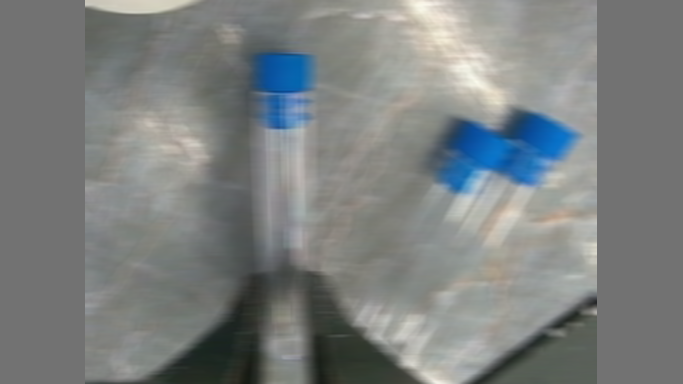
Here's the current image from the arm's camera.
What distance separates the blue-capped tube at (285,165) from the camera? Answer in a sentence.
The blue-capped tube at (285,165) has a depth from the camera of 136 millimeters.
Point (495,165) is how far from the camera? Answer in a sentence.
In this image, the depth of point (495,165) is roughly 139 millimeters.
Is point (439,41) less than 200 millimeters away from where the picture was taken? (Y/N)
Y
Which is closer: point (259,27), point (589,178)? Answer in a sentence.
Out of point (259,27) and point (589,178), closest to the camera is point (259,27).
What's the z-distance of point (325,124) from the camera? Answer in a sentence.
Along the camera's viewing axis, point (325,124) is 141 millimeters out.
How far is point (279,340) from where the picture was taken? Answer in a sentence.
Seen from the camera, point (279,340) lies at a depth of 154 millimeters.
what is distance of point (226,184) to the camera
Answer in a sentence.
The distance between the camera and point (226,184) comes out to 143 millimeters.
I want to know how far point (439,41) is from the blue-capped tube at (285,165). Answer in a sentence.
Measured in 3D, the distance from point (439,41) to the blue-capped tube at (285,165) is 49 millimeters.
